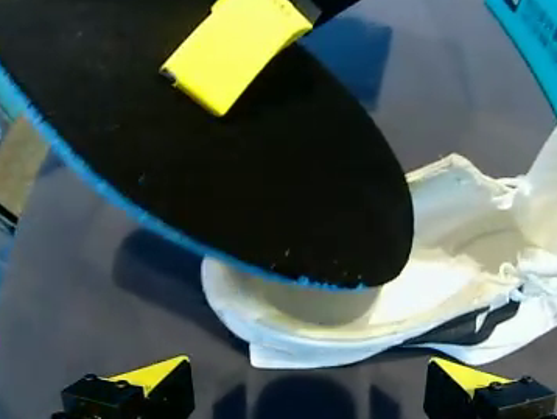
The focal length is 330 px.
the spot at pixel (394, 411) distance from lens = 0.179 m
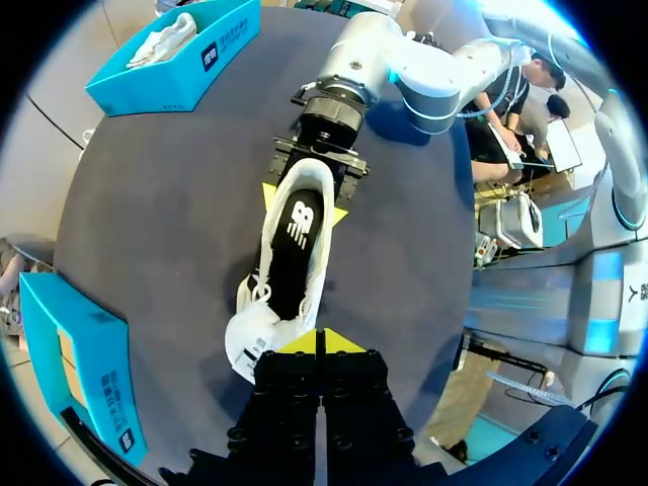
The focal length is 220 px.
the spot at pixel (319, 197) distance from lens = 0.283 m
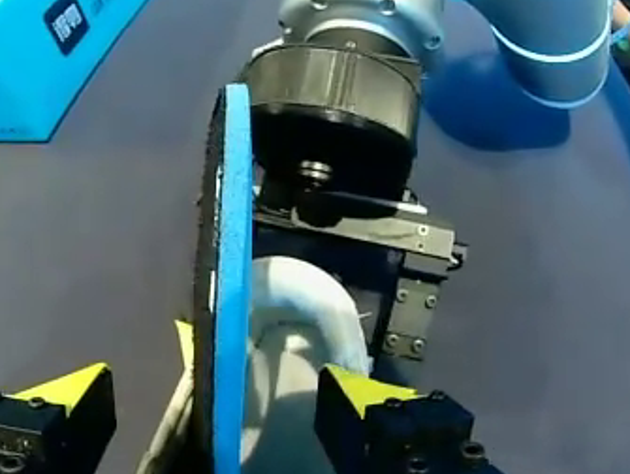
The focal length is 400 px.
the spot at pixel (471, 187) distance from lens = 0.285 m
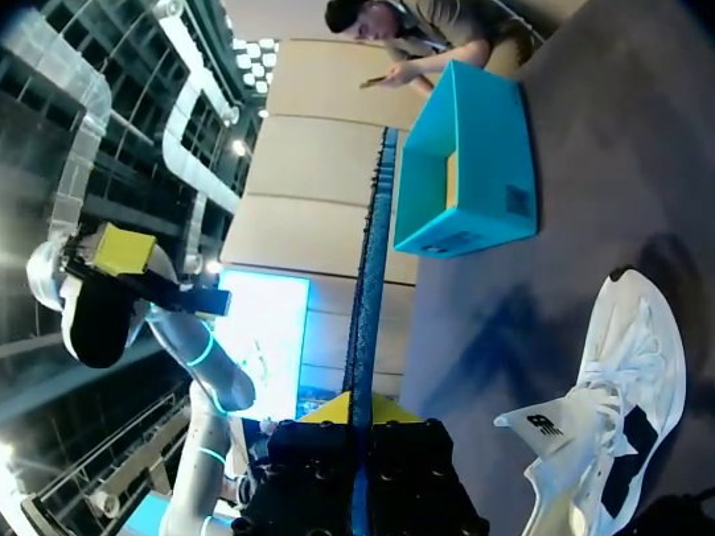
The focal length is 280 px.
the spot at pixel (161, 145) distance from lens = 3.635 m
